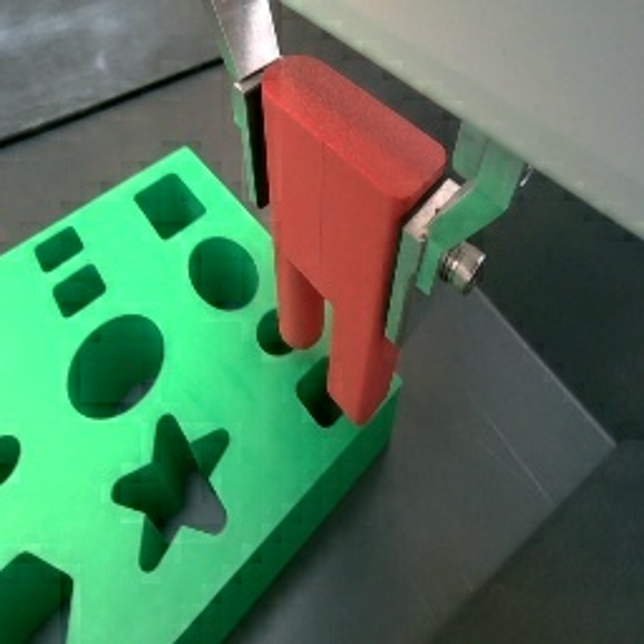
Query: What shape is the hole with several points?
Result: A five-pointed star
Query: Let me know the depth of pixel <139, 260>. (Unit: centimeters)
Result: 25.5 cm
Query: distance camera pixel <247, 438>
(Unit: centimeters)
Result: 19.2 cm
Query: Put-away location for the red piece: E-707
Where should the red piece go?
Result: Location E-707
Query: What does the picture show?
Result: A gripper holds a red two-pronged piece above a green block with variously shaped holes.
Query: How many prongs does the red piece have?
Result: The red piece has two prongs.
Query: how far away is pixel <139, 509> from the camera in this shot
(Unit: centimeters)
Result: 20.2 cm
Query: How far is the board located at <152, 428> from where the picture was taken? (Unit: centimeters)
Result: 19.6 cm
